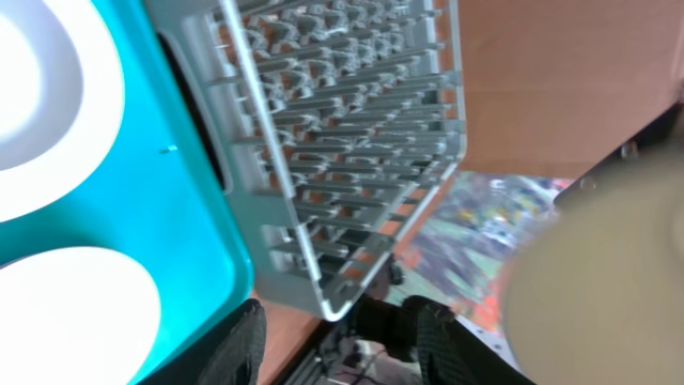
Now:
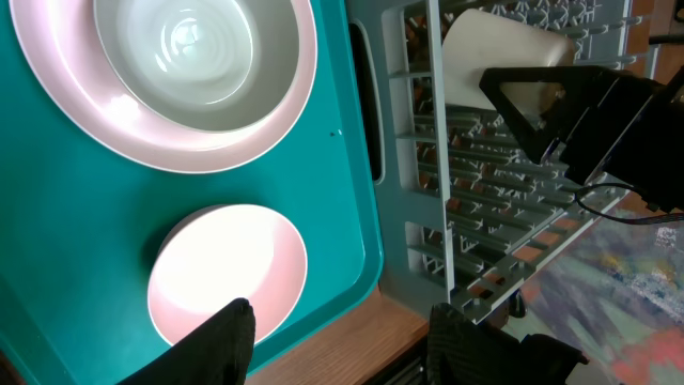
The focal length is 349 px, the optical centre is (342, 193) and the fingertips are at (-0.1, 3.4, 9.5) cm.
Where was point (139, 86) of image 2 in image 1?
out of view
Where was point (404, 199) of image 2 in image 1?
[254, 204]
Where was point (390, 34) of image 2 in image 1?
[198, 41]
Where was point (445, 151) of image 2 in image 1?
[277, 149]
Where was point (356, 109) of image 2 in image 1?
[183, 121]
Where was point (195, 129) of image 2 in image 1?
out of view
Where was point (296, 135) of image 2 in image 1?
[118, 158]
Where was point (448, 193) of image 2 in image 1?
[291, 190]
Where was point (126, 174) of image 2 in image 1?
out of view
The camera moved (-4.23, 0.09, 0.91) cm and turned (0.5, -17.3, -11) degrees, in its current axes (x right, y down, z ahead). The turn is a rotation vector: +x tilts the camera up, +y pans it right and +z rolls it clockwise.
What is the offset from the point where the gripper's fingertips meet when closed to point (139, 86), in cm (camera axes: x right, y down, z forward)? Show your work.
Match in image 1: out of view, so can't triangulate
Depth by eye ≈ 22.4 cm
Right of the camera ≈ -13.3 cm
Down from the camera ≈ -6.9 cm
Offset = (right, down, depth) - fingertips = (-13.3, -6.9, 22.4) - (-0.1, 3.4, 9.5) = (-13.2, -10.3, 12.9) cm
If I closed now, would that point be between the fingertips? no
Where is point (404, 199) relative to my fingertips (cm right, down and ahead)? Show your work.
Match in image 1: (254, 204)
Lens distortion: small
With the camera's turn undone = (254, 204) rotated by (-0.5, 17.3, 11) degrees = (360, 200)
Disparity in x = 360 - 404 = -44 px
Pixels from centre = 360 - 342 = 18 px
Depth = (focal length · move right - pixels from centre · move ahead) / disparity = (349 · (-4.23) - 18 · 0.91) / (-44) = (-1476.27 - 16.38) / (-44) = -1492.65 / (-44) = 33.9 cm
Right of the camera = (x - centre x) · depth / focal length = (404 - 342) · 33.9 / 349 = 6.0 cm
Down from the camera = (y - centre y) · depth / focal length = (199 - 193) · 33.9 / 349 = 0.6 cm
Offset = (right, down, depth) - fingertips = (6.0, 0.6, 33.9) - (-0.1, 3.4, 9.5) = (6.1, -2.8, 24.4) cm
If I closed now, would that point be between the fingertips? no
